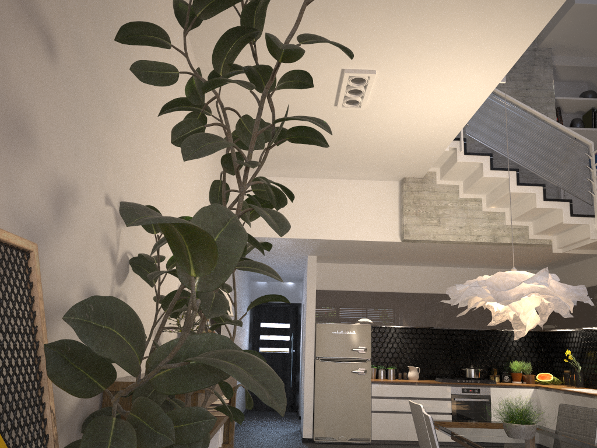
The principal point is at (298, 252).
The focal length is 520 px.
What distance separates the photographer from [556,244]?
655cm

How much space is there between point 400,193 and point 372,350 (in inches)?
110

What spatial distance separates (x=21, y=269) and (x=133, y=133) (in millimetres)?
1204

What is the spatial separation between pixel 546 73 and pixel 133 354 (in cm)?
756

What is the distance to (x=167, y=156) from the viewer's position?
3.26 m

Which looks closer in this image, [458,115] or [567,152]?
[458,115]

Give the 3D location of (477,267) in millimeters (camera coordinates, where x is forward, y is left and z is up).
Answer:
(8528, -2962, -248)

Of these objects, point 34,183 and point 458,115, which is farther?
point 458,115

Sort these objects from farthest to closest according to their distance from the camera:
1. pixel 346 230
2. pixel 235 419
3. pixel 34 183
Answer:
pixel 346 230 → pixel 235 419 → pixel 34 183

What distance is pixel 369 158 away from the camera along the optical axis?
607 centimetres

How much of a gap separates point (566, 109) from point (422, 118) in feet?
12.1

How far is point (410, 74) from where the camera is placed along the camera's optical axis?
13.8ft

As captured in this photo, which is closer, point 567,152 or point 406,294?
point 567,152

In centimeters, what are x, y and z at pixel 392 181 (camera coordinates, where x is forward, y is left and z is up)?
(686, -125, 95)

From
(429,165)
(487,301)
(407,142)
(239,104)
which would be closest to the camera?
(487,301)

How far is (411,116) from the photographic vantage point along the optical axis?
4.95 meters

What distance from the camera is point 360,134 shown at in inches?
213

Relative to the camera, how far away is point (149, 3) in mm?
2751

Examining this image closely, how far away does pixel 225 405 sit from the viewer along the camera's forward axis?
156cm

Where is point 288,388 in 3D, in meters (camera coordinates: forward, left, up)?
(10.96, 0.20, -2.88)

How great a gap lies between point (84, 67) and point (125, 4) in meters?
0.63

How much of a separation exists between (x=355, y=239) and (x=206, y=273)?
5.86 metres

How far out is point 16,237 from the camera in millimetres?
1345
